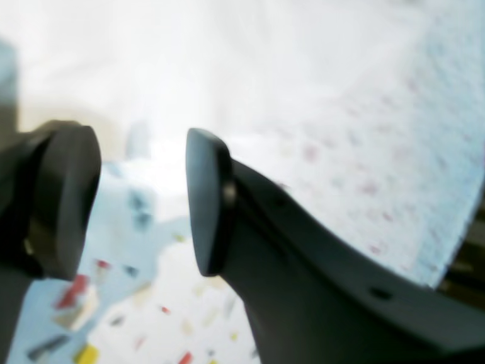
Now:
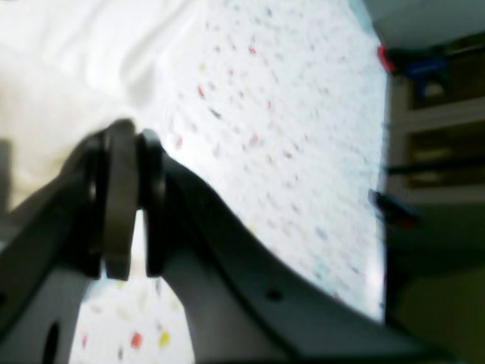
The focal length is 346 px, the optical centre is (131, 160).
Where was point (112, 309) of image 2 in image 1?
[171, 312]
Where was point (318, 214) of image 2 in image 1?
hidden
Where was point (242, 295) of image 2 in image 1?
on the gripper
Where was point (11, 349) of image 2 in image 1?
on the gripper
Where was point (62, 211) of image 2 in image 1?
on the gripper
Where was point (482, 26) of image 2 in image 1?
out of view
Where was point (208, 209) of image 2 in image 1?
on the gripper
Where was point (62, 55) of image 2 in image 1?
out of view
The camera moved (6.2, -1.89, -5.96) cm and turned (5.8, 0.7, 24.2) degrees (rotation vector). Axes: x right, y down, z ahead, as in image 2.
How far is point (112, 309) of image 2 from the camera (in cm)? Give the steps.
In image 1: (171, 312)
Lens distortion: small
Without the rotation = (171, 312) rotated by (-5.8, -0.7, -24.2) degrees = (238, 323)
Disparity in x = 238 - 112 = 126 px
Pixels from centre = 238 - 131 = 107 px
Depth = (focal length × move right - pixels from centre × move ahead) / disparity = (346 × 6.2 - 107 × (-5.96)) / 126 = (2145.2 - (-637.72)) / 126 = 2782.92 / 126 = 22.1 cm
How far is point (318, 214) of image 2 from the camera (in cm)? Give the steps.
In image 1: hidden, so can't triangulate
Depth by eye ≈ 43.2 cm
